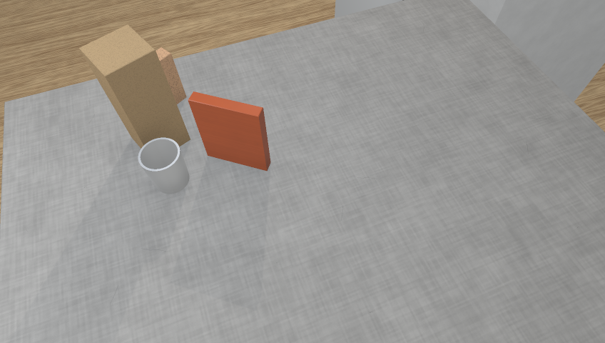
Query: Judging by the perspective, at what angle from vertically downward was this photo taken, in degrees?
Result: approx. 33°
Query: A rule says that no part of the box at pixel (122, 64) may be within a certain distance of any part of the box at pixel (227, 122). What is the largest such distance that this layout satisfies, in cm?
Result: approx. 4 centimeters
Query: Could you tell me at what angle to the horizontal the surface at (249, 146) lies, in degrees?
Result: approx. 90°
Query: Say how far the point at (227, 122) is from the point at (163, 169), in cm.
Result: approx. 11 centimeters
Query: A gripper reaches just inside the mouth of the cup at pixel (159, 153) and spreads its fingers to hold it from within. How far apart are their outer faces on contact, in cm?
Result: approx. 5 centimeters
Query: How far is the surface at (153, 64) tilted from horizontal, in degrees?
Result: approx. 90°
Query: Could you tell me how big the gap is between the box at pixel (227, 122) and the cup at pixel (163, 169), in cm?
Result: approx. 4 centimeters
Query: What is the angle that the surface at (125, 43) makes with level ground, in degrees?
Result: approx. 0°
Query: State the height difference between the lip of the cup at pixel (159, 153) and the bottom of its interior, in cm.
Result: approx. 6 centimeters
